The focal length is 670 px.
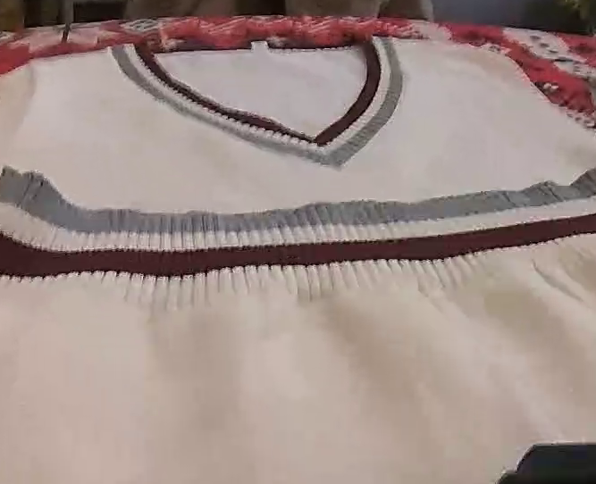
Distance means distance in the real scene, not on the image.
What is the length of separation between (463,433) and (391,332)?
45mm

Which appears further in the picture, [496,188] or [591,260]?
[496,188]

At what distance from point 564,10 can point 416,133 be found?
56.92 inches

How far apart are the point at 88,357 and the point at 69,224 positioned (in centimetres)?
7.3

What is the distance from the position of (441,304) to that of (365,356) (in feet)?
0.141

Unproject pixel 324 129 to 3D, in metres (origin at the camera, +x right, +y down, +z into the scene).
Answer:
(0.013, -0.063, 0.366)

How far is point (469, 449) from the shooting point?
182 millimetres

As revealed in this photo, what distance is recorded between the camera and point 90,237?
0.818 feet

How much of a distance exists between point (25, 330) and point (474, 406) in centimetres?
14.8

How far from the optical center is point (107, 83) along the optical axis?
1.316ft

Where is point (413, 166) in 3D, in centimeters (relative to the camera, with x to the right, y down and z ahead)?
(5.8, -3.9, 33.6)

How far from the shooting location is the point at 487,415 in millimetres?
193

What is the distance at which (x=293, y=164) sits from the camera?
1.068ft

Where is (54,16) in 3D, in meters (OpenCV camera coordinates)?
(-0.651, -0.609, 1.608)

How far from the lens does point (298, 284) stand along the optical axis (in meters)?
0.235

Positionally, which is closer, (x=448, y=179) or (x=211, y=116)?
(x=448, y=179)

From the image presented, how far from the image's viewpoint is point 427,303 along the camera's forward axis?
0.769 feet

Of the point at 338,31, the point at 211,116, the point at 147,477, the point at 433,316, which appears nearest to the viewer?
the point at 147,477

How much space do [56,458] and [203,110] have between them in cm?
24.9

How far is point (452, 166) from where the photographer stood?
34.0cm

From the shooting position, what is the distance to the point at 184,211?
280 mm

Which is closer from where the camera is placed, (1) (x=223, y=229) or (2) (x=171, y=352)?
(2) (x=171, y=352)

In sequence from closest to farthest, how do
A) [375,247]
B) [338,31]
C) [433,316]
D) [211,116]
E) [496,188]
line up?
1. [433,316]
2. [375,247]
3. [496,188]
4. [211,116]
5. [338,31]
